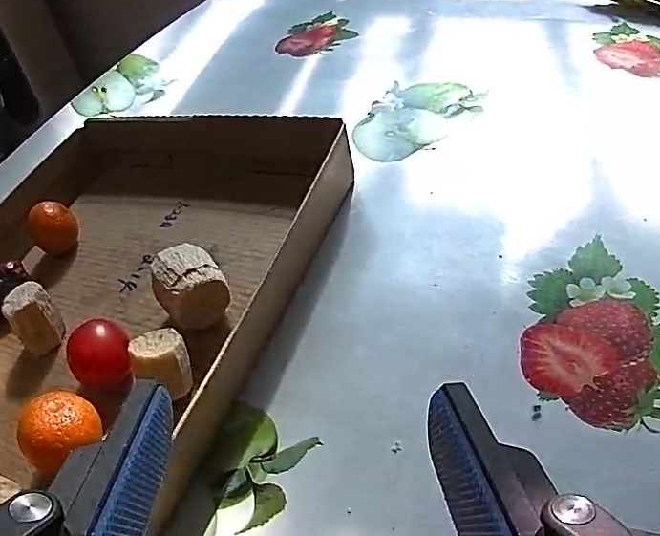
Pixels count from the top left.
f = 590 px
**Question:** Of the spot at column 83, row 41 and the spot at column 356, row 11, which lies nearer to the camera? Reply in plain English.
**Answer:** Between the spot at column 83, row 41 and the spot at column 356, row 11, the lens is nearest to the spot at column 356, row 11.

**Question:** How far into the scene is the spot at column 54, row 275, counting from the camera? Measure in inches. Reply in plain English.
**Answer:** The spot at column 54, row 275 sits 12.5 in from the camera.

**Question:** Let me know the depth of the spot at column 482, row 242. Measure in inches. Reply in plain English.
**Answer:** In this image, the depth of the spot at column 482, row 242 is roughly 10.5 in.

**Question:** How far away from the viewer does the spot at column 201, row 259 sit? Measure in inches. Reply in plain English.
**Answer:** The z-distance from the camera to the spot at column 201, row 259 is 9.8 in.

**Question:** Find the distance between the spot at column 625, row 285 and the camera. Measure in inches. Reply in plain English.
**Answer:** Looking through the camera, the spot at column 625, row 285 is about 9.1 in away.

